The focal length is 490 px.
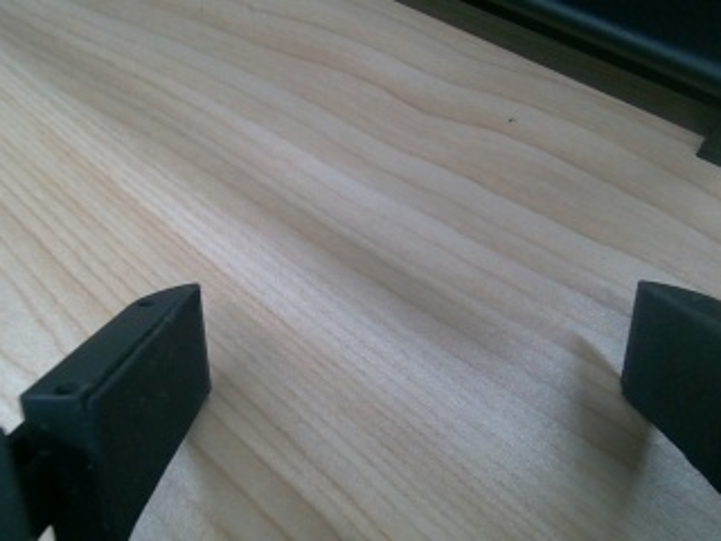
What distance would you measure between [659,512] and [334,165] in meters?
0.101

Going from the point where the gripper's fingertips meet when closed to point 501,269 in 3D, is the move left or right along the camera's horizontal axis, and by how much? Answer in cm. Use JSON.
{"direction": "right", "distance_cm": 2.2}

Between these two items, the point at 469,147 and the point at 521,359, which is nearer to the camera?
the point at 521,359

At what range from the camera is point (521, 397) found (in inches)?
3.81

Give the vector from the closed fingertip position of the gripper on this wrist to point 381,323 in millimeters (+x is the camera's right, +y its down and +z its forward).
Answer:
(-6, 5, -7)

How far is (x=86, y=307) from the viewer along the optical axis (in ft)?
0.357

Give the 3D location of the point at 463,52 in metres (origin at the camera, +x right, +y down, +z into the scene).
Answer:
(0.031, -0.065, 0.146)

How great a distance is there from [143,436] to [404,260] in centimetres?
6.6

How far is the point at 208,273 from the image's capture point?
0.367 feet

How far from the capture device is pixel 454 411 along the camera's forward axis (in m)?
0.096

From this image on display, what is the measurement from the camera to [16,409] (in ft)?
0.321

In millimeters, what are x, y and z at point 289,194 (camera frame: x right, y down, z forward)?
(-18, -19, 122)

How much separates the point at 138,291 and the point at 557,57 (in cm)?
13.1

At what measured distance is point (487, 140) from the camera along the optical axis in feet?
0.424

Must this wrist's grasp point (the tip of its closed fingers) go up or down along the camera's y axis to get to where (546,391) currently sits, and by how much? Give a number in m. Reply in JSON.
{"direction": "down", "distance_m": 0.018}

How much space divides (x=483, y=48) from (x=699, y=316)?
0.107 m

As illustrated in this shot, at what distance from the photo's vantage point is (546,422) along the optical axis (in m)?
0.094

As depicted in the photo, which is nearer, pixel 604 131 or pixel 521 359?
pixel 521 359

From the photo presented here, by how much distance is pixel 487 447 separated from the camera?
9.3cm

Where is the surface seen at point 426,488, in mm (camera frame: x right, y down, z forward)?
(12, 40, 90)

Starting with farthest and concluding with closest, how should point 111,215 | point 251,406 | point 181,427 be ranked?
point 111,215 → point 251,406 → point 181,427

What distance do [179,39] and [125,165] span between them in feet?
0.166

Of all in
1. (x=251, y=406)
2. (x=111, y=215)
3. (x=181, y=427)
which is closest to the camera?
(x=181, y=427)

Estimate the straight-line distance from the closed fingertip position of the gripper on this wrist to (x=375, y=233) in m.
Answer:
0.017

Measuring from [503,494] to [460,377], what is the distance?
0.074 ft

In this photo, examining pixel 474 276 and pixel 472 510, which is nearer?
pixel 472 510

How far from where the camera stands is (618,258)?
0.111 metres
